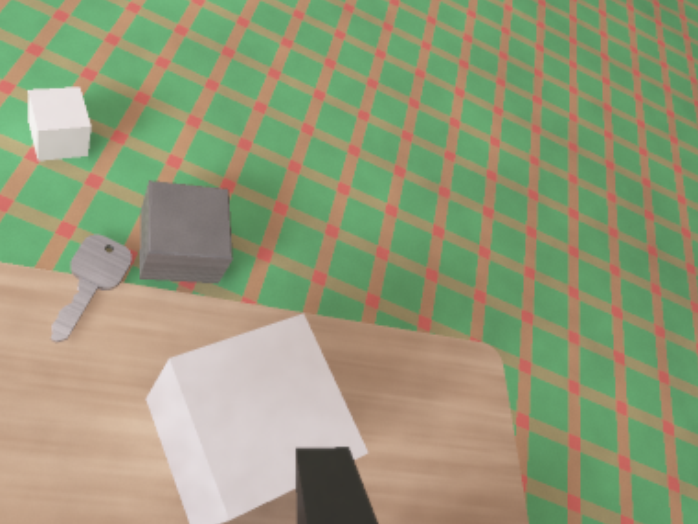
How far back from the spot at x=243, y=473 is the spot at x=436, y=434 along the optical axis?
10.2 centimeters
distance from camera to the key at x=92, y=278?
25.8 centimeters
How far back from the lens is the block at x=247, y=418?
20.8 centimeters
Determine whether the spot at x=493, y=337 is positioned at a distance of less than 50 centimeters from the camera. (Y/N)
Y
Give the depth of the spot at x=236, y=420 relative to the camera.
20.6 centimeters
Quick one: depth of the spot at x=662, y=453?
35.6 centimeters
